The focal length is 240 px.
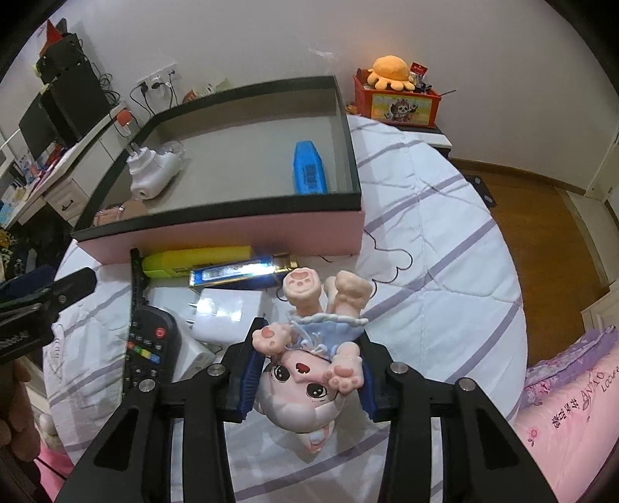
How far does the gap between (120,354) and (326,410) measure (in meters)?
0.180

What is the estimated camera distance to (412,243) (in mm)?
169

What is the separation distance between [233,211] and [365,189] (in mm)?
122

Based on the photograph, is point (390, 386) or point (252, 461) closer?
point (390, 386)

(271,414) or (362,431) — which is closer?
(271,414)

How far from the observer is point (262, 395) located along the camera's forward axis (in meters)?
0.090

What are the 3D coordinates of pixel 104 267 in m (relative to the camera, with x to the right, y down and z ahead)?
(-0.227, 0.002, 0.199)

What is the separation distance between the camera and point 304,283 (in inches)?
3.62

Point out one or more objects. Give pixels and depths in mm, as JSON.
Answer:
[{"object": "upside-down doll figurine", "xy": [309, 371], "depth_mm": 88}, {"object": "pink-sided box", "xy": [240, 163], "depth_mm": 240}, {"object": "remote", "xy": [153, 348], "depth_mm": 121}]

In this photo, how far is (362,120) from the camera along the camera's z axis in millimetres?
265

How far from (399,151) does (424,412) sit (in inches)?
9.82

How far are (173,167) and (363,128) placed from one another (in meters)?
0.234

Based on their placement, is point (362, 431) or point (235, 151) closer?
point (362, 431)

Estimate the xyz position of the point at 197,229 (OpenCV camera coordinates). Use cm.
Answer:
(-7.4, -2.5, 15.1)

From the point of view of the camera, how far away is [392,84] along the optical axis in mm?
655

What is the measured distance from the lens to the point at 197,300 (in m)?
0.170

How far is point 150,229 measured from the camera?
15.0 cm

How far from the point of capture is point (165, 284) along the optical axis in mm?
179
